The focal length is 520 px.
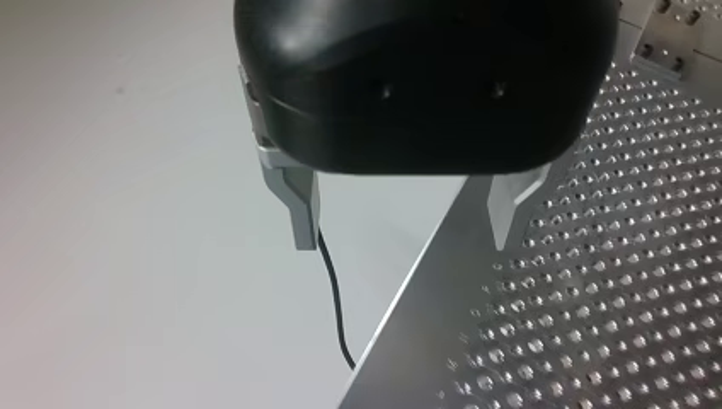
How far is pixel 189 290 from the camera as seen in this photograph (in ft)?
1.93

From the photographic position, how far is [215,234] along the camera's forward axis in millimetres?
629

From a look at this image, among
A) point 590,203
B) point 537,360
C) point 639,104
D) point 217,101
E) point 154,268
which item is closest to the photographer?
point 537,360

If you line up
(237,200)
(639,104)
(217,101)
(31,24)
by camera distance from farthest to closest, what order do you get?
1. (31,24)
2. (217,101)
3. (237,200)
4. (639,104)

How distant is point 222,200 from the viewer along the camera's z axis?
0.66 meters

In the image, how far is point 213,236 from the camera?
0.63m

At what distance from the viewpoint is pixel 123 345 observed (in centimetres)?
55.5

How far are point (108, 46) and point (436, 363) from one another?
2.334 feet

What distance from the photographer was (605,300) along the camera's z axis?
36.3 cm

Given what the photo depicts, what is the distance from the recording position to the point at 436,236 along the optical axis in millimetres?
377

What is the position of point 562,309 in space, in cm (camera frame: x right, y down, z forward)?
(13.5, 6.1, 35.7)

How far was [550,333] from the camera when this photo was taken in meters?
0.35

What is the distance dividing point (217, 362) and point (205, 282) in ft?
0.31

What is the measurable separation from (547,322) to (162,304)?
414mm

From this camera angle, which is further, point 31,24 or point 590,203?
point 31,24

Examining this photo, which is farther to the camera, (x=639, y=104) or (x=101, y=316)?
(x=101, y=316)

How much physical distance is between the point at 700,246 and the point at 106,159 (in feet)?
2.21

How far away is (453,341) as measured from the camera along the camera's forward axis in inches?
13.37

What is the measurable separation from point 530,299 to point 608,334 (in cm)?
5.5

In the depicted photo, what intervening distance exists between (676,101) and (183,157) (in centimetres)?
57.1

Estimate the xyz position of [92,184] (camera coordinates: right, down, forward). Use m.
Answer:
(-0.348, -0.045, 0.660)

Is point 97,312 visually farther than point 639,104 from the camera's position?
Yes

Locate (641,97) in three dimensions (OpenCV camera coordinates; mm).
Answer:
(245, -110, 465)
